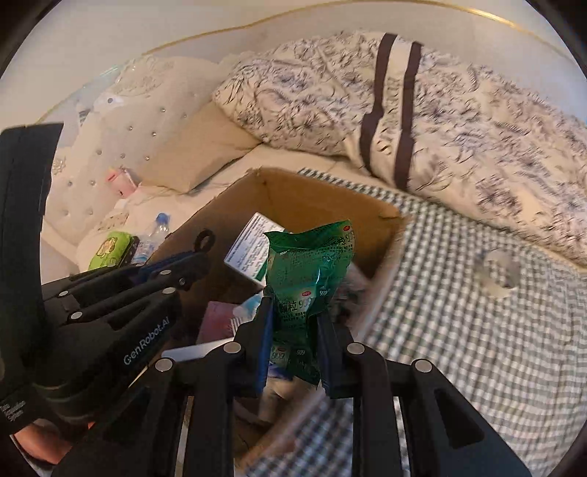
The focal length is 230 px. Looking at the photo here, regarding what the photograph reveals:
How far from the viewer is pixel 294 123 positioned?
0.526 m

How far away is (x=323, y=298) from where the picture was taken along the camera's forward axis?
0.107 m

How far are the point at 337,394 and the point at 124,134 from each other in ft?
3.613

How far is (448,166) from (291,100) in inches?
17.12

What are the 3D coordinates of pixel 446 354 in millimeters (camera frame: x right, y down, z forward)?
(203, 144, 224)

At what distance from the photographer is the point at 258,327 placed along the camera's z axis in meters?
0.089

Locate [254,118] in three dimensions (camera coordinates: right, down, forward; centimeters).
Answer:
(-12.3, -40.1, 62.2)

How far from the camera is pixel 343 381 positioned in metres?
0.062

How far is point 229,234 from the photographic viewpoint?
317mm

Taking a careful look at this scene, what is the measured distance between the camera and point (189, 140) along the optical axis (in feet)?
2.228

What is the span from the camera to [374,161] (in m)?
0.438

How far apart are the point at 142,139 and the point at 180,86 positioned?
1.098 ft

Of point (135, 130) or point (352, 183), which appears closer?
point (352, 183)

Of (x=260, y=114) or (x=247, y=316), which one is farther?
(x=260, y=114)

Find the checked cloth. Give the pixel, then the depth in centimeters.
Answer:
(477, 330), 23.0 centimeters

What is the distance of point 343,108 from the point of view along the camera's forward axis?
1.470ft

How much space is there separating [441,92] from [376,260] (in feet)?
1.846

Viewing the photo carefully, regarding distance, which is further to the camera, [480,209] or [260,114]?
[260,114]
